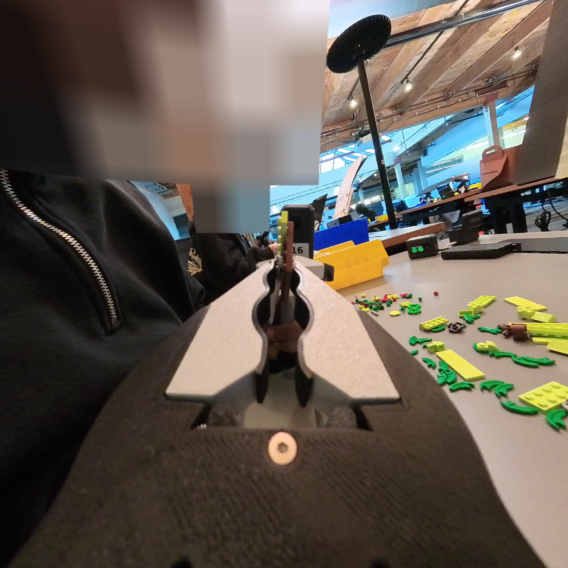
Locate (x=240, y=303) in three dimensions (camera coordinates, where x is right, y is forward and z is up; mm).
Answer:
(-18, 97, -8)

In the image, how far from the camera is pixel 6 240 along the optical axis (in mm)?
137

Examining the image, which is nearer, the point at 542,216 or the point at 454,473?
the point at 454,473

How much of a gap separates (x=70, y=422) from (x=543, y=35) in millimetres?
8482

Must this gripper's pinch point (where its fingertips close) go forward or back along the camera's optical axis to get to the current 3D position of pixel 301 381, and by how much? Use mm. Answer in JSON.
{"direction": "back", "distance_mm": 77}

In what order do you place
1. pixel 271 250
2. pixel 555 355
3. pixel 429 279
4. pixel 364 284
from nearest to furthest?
1. pixel 555 355
2. pixel 429 279
3. pixel 364 284
4. pixel 271 250

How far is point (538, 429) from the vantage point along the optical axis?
15.4 cm

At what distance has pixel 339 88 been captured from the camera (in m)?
4.25

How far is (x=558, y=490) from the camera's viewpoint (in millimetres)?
123

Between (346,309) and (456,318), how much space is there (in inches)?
12.15

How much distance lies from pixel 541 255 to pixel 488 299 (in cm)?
24.7

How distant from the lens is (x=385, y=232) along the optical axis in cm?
126.8

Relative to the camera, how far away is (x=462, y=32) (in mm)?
4183

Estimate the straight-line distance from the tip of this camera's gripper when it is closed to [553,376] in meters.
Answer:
0.23

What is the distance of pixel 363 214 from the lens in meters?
4.74

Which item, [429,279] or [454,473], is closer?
[454,473]

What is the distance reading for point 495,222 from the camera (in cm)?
215.8

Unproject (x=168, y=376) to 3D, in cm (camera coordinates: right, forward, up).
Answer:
(-3.3, 6.9, -2.7)

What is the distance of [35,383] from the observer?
0.379 feet

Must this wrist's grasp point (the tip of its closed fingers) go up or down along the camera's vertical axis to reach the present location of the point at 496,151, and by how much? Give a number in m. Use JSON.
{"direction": "up", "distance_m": 1.013}

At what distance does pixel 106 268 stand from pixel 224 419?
0.19 m

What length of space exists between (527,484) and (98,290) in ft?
0.94

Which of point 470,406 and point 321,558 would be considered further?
point 470,406

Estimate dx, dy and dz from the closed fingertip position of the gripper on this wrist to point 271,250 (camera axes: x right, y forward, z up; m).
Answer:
(-0.052, 0.829, 0.124)

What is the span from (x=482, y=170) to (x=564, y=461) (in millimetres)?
2605

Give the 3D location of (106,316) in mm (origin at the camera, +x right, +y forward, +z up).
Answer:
(-128, 172, -24)

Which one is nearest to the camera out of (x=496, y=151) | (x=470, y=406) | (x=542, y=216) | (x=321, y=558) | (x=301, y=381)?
(x=321, y=558)
